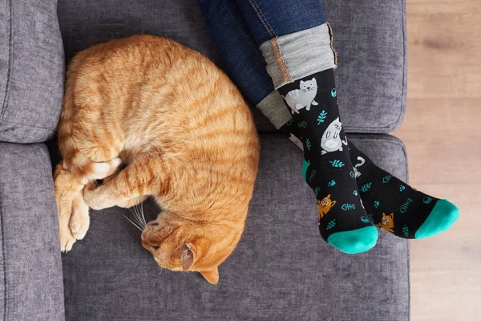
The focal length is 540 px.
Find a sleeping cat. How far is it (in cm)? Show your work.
Pixel: (158, 148)
Edge pixels: (95, 47), (218, 278)
Size in pixels = √((218 - 95)² + (278 - 47)²) = 262 px
Physical size ≈ 45.3 cm
Depth = focal length · physical size / size in pixels = 540 · 45.3 / 262 = 93.4 cm
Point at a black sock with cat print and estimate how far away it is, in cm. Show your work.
Pixel: (329, 162)
Edge pixels: (305, 77), (354, 252)
Size in pixels = √((354 - 305)² + (252 - 77)²) = 182 px
Physical size ≈ 30.8 cm
Depth = focal length · physical size / size in pixels = 540 · 30.8 / 182 = 91.4 cm
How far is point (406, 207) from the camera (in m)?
0.93
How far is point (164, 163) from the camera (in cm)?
93.1
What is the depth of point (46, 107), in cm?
90.6
